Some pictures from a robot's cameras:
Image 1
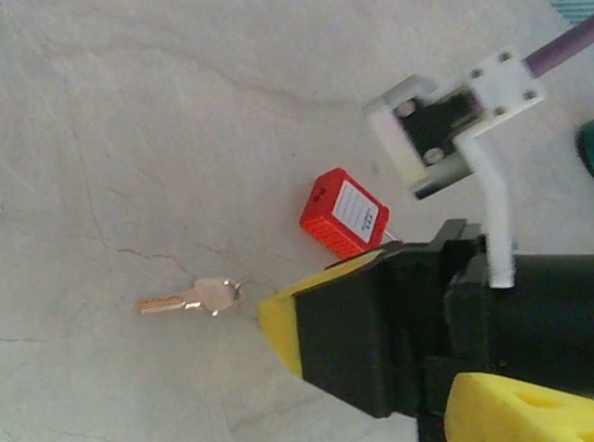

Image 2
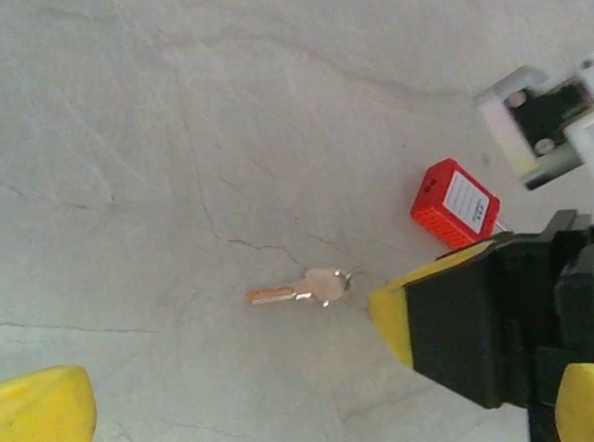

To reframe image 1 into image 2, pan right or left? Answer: Left.
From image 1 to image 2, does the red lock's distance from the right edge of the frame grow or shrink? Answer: Shrink.
